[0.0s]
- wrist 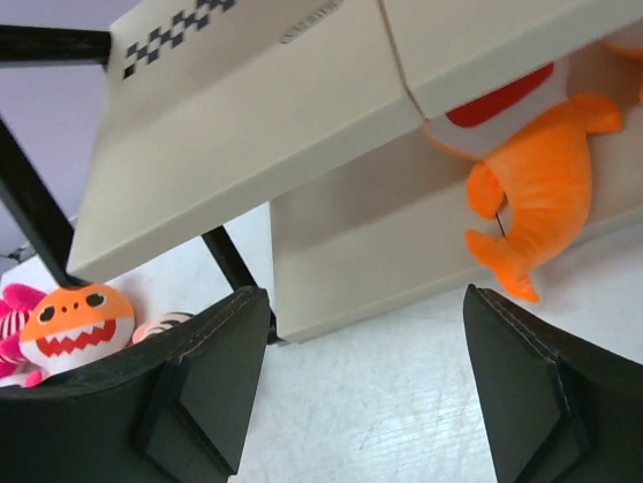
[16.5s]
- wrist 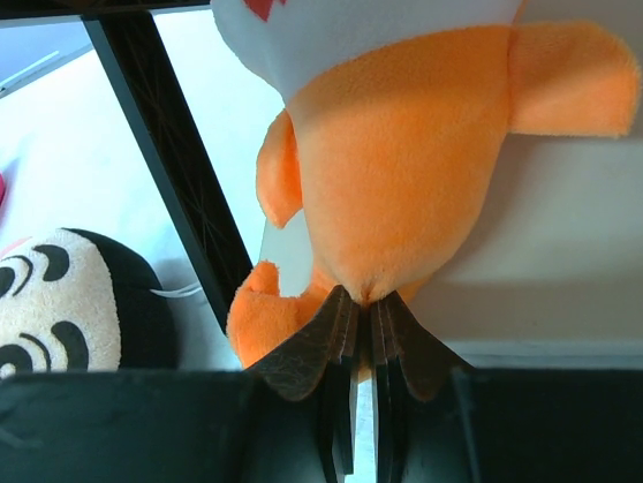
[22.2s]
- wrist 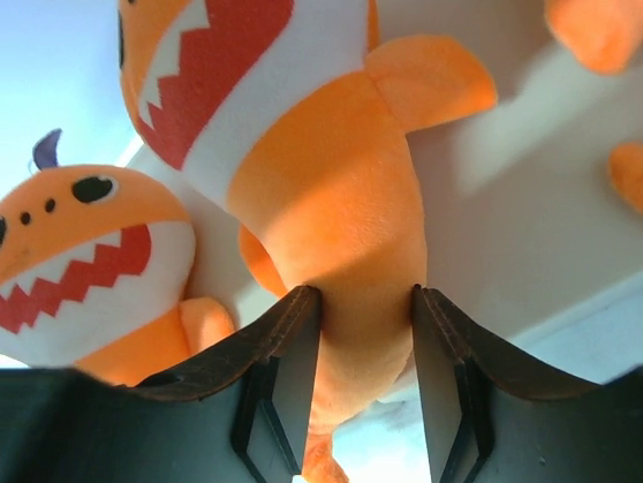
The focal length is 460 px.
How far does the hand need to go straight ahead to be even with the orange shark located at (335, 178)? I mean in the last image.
1.6cm
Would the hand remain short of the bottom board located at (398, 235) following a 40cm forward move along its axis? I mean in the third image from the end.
no
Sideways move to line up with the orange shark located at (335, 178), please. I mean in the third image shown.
left by 0.6cm
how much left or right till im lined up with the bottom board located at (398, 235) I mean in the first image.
right by 3.1cm
